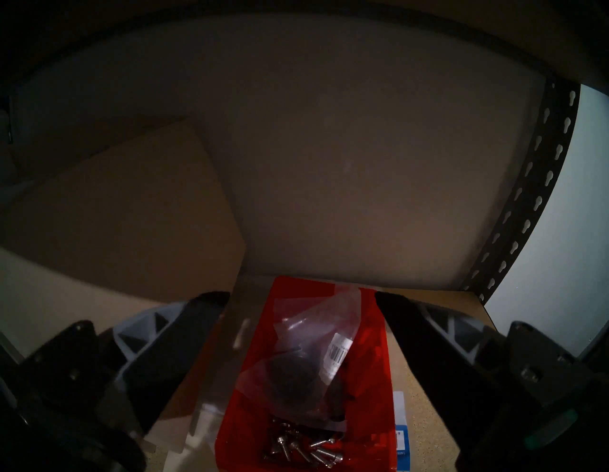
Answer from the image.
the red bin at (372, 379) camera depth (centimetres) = 16.5
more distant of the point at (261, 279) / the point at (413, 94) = point at (261, 279)
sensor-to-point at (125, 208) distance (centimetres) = 13.9
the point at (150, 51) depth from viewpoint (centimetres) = 21.6
